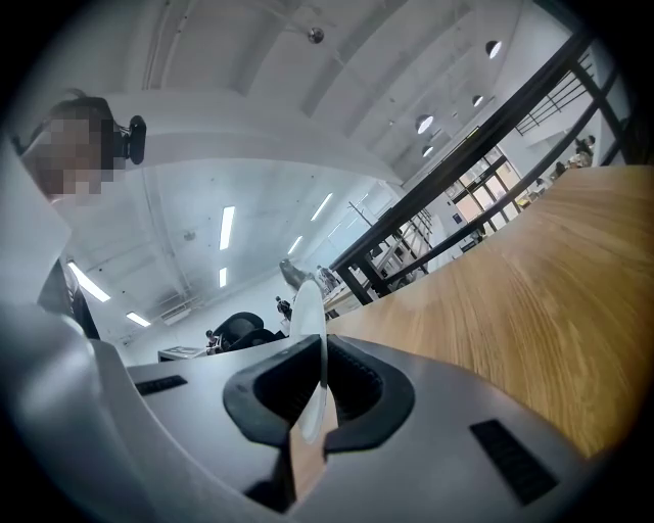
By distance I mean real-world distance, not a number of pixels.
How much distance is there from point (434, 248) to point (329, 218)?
6832 millimetres

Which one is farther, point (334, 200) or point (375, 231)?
point (334, 200)

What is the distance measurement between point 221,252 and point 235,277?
1.733 metres

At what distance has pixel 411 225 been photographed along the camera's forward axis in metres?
2.747

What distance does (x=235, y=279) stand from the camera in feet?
19.454

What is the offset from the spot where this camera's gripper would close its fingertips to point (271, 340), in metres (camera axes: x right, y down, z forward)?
(-0.236, 0.324, 0.552)

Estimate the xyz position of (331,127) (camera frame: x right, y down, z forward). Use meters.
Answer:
(0.223, -3.460, 3.252)

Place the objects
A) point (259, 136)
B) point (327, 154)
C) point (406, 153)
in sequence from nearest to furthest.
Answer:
point (259, 136) → point (327, 154) → point (406, 153)

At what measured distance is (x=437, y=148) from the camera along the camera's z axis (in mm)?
4976

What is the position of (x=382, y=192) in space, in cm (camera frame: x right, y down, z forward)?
(251.2, -287.5, 594.2)

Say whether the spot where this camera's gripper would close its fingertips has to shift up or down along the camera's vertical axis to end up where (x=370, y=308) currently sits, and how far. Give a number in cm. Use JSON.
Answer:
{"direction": "down", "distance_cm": 15.2}

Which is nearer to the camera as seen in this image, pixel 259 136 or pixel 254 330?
pixel 254 330

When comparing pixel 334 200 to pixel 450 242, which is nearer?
pixel 450 242

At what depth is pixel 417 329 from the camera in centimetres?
29.7

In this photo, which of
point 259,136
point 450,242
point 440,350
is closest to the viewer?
point 440,350

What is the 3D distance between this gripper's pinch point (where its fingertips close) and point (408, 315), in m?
0.373

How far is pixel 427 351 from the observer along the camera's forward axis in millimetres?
222

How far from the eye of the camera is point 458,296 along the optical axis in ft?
0.893

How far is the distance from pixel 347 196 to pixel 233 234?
4920 mm

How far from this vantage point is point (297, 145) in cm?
143.1

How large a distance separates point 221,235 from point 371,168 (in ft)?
12.004

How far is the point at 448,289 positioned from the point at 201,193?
3.858m

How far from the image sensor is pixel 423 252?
2.228 m

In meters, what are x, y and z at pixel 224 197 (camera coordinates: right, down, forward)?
(-2.299, -1.474, 3.094)

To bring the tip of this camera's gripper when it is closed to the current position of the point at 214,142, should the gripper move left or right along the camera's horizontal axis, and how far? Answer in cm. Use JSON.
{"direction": "left", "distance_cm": 79.0}

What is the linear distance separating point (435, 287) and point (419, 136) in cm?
826.2

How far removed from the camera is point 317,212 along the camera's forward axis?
5.479 m
